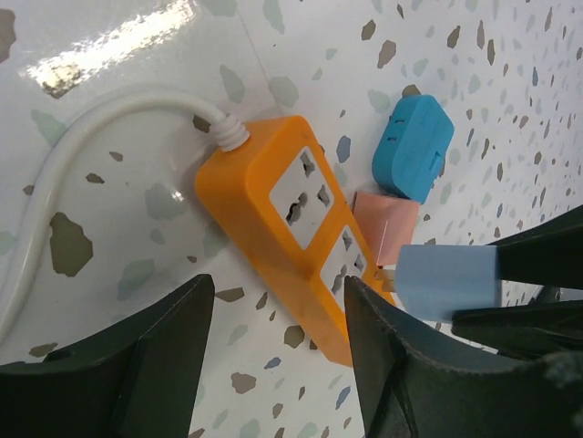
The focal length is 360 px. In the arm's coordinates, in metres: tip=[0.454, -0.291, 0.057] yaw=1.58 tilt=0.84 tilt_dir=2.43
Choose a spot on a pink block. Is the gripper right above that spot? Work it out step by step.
Pink block: pixel (385, 218)
Going straight down, the gripper lands at: (248, 263)
Gap right in the picture ≈ 0.090 m
Gap up in the picture ≈ 0.010 m
Picture right, in the arm's axes = (cos(yaw), sin(yaw)) = (cos(1.58), sin(1.58)) = (-0.009, 1.000)
Picture up, in the arm's axes = (-sin(yaw), cos(yaw)) = (-1.000, -0.009)
Move = gap right · picture right + gap up · picture up = 0.090 · (-0.009, 1.000) + 0.010 · (-1.000, -0.009) = (-0.011, 0.090) m
Goal = tip + move = (0.454, -0.291) + (-0.011, 0.090) = (0.443, -0.201) m
Distance to move = √((-0.011)² + 0.090²) = 0.091 m
Lined up (within 0.02 m)? 0.091 ≥ 0.02, so no
